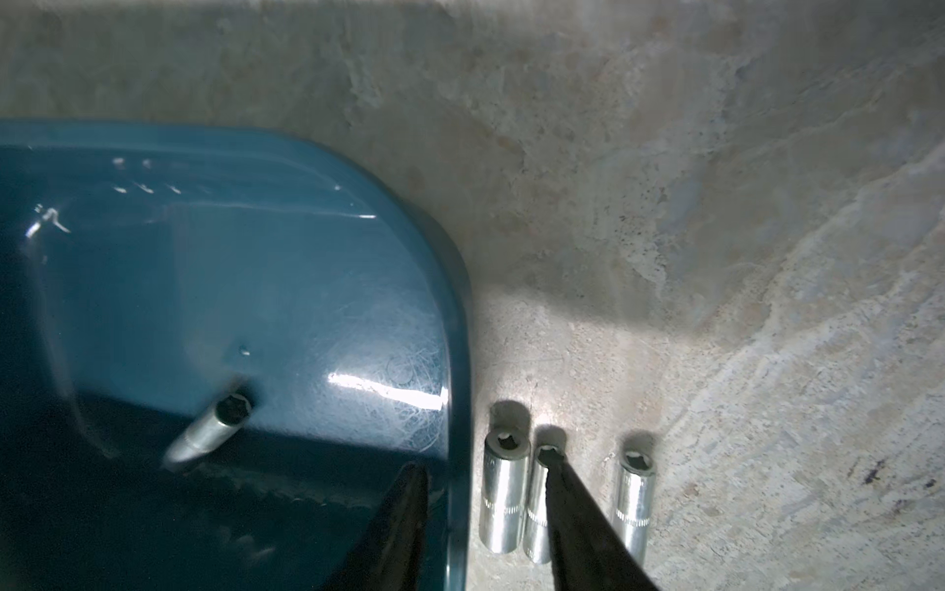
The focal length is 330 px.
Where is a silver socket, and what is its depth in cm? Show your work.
Pixel: (507, 454)
Edges: (482, 489), (524, 492)
Size in pixels = sqrt((524 - 482)**2 + (492 - 489)**2) = 42 px
Physical size ~ 1.9 cm
Distance from the camera = focal length * physical size / size in pixels = 330 * 1.9 / 42 = 14.9 cm
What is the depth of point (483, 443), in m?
0.153
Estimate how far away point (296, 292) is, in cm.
14.4
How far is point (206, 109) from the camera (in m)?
0.132
